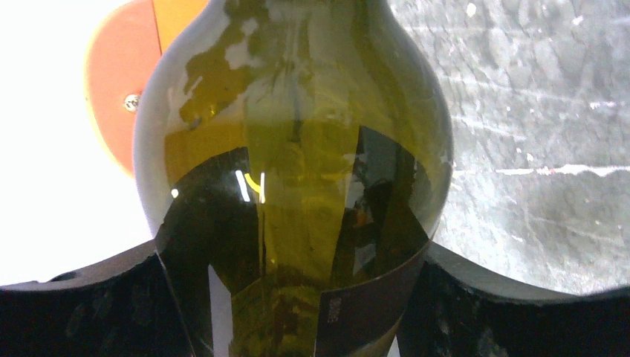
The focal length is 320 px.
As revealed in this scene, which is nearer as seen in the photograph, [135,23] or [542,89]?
[542,89]

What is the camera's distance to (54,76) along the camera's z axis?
1.634ft

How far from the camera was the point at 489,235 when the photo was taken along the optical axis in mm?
247

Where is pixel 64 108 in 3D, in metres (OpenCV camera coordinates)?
(-0.398, -0.114, 0.505)

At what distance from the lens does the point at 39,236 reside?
1.623ft

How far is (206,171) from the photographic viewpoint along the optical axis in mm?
71

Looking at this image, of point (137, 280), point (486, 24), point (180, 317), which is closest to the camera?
point (137, 280)

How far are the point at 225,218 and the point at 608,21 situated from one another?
21.8 cm

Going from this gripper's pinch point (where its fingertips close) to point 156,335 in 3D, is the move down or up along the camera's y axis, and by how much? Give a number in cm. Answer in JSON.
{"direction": "down", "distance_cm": 2.4}

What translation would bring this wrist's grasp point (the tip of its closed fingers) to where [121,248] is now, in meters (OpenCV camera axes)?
(-0.326, 0.099, 0.399)

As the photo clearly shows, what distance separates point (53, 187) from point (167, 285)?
0.553 m

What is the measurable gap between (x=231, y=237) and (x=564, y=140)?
0.697ft

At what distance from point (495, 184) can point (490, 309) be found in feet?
0.668

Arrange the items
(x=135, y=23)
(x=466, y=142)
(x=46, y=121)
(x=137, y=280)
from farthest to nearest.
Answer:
1. (x=46, y=121)
2. (x=135, y=23)
3. (x=466, y=142)
4. (x=137, y=280)

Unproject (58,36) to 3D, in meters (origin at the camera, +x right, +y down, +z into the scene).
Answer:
(-0.402, -0.227, 0.499)

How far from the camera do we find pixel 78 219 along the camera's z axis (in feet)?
1.697

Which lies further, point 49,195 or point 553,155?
point 49,195

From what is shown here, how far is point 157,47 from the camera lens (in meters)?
0.347

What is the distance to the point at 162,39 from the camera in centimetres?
34.8

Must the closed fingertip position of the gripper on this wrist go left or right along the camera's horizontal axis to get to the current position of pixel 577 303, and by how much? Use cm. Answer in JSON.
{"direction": "right", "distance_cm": 4.2}

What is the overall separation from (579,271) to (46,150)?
2.180 feet

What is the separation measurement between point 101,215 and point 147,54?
1.060ft

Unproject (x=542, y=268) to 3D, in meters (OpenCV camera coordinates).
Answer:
(0.157, 0.061, 0.218)

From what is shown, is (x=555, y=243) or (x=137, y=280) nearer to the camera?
(x=137, y=280)

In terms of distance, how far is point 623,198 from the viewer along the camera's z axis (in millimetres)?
174

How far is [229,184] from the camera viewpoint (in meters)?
0.069

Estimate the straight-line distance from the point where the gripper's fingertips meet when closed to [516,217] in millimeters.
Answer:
169
